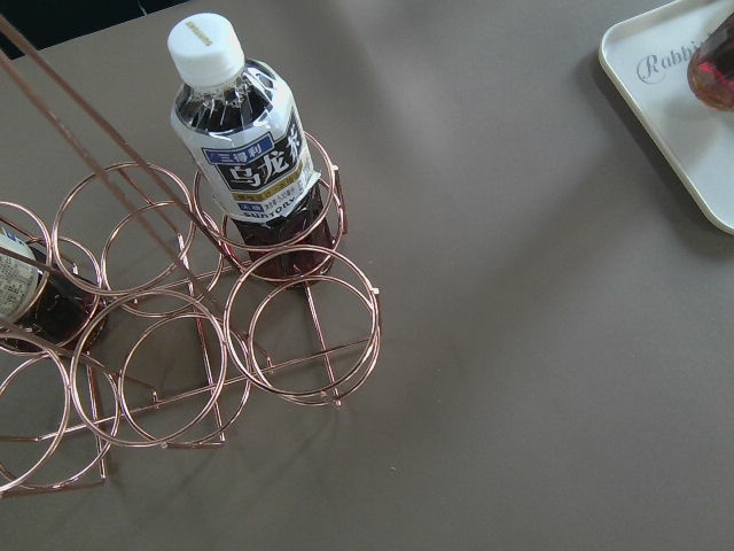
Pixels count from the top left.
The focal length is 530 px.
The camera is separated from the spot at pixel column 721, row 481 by 37.2 centimetres.
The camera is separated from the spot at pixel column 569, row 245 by 42.8 centimetres.
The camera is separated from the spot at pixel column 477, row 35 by 49.1 centimetres.
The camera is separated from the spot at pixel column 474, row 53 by 48.5 centimetres.
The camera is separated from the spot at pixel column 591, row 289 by 41.6 centimetres.
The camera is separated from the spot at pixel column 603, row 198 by 43.9 centimetres.
